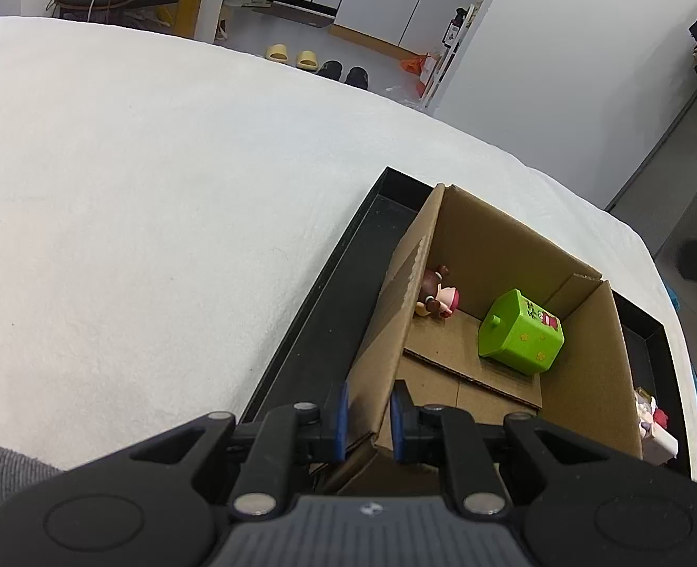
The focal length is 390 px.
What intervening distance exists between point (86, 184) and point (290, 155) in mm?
223

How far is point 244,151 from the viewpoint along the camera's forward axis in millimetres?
399

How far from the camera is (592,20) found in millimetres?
1031

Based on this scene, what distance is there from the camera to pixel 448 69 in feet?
4.912

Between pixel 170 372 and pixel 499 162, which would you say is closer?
pixel 170 372

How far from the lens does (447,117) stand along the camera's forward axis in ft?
5.092

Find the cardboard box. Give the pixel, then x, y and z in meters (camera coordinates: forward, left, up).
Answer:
[593, 366], at (0.234, -0.173, -0.058)

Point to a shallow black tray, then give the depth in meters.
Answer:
(322,324), 0.284 meters

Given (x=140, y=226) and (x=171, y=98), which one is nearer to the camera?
(x=140, y=226)

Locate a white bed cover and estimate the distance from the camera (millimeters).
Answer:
(138, 208), 301 millimeters

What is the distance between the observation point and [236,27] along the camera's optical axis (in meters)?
2.079

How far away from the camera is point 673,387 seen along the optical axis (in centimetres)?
34.2

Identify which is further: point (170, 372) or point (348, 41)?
point (348, 41)

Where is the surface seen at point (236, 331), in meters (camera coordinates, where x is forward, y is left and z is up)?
(0.257, 0.076, -0.032)

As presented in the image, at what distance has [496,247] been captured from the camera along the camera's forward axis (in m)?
0.282

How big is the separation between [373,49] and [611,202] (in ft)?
6.233

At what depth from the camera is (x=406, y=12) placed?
7.291 ft

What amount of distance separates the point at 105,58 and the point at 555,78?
153.3cm

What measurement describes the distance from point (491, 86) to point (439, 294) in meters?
1.465

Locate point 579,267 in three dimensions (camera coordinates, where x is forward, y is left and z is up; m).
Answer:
(0.265, -0.179, 0.013)
